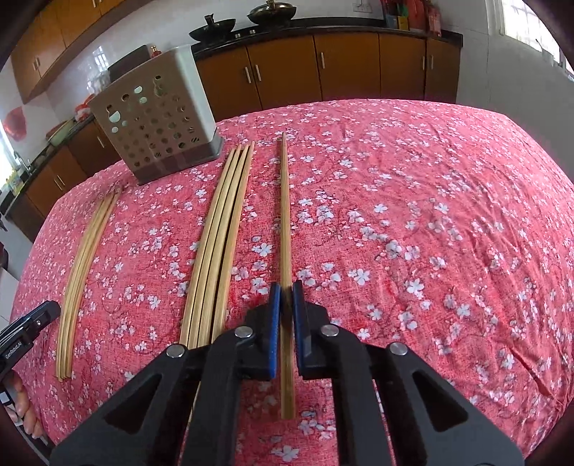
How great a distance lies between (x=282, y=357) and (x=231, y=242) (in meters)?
0.09

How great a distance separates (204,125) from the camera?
0.686ft

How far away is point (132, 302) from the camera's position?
0.458ft

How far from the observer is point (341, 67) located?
3.322ft

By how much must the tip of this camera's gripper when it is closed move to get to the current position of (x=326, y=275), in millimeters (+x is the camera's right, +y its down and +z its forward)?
(23, -11, 3)

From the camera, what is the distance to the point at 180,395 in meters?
0.05

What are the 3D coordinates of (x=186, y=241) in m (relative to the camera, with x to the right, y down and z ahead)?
(-0.082, 0.007, 0.168)

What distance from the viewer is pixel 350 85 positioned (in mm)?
1111

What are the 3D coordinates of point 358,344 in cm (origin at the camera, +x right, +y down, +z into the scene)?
(2.4, 3.7, 6.4)

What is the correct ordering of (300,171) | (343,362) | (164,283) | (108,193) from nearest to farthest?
(343,362), (164,283), (300,171), (108,193)

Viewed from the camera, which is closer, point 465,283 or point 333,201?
point 465,283

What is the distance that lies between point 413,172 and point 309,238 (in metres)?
0.12

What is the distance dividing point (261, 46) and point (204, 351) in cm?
132.9

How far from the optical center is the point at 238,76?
998 millimetres

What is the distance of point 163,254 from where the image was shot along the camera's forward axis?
0.538 ft

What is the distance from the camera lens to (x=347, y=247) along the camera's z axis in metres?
0.14

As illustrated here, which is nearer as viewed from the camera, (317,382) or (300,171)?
(317,382)

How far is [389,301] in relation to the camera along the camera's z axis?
0.372 ft

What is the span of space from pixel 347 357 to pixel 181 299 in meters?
0.12

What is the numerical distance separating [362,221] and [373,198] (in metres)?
0.03

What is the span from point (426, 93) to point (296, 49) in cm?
98.1

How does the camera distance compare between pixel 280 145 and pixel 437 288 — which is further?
pixel 280 145

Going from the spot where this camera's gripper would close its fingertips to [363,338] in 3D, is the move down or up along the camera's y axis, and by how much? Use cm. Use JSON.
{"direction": "down", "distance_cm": 2.0}

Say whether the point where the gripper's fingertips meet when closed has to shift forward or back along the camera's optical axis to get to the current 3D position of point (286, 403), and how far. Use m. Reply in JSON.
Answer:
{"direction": "back", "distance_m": 0.041}

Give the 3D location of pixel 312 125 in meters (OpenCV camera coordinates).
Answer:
(0.033, -0.135, 0.256)

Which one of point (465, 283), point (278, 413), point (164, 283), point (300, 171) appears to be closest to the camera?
point (278, 413)

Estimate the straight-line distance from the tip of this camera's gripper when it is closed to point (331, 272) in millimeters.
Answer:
29
